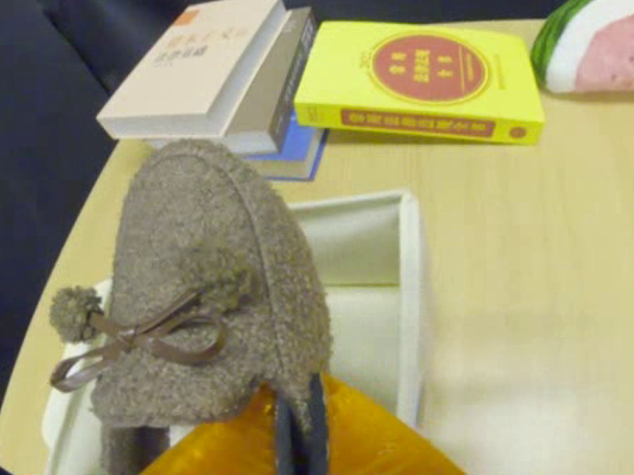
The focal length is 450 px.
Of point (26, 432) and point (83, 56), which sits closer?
point (26, 432)

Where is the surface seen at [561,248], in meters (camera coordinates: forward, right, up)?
(0.362, 0.216, -0.018)

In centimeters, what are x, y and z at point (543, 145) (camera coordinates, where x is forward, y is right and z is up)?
(42.8, 24.0, 10.5)

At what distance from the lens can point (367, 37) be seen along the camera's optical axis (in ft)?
1.605

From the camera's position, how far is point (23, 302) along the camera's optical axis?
2.753ft

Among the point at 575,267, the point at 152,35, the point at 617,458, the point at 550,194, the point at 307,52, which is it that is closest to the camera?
the point at 617,458

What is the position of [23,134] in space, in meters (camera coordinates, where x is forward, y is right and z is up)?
(0.753, -0.596, 0.215)

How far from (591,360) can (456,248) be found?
0.169 metres

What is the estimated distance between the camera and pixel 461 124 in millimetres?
427

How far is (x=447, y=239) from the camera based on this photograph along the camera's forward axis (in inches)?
15.74

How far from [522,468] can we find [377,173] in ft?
1.153

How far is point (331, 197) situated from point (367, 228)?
19.3 centimetres

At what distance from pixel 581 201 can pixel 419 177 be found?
167mm

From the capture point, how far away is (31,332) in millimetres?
450

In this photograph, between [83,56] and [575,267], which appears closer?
[575,267]

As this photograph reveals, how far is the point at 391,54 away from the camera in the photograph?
1.536ft

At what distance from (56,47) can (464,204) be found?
33.85 inches

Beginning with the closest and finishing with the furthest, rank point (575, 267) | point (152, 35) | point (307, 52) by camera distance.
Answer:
point (575, 267) < point (307, 52) < point (152, 35)

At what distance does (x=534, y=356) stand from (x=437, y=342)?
0.081 metres

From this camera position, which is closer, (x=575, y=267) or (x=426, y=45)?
(x=575, y=267)

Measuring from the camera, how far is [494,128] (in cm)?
42.4

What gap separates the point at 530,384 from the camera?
0.306 meters

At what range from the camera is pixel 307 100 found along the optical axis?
1.442 feet
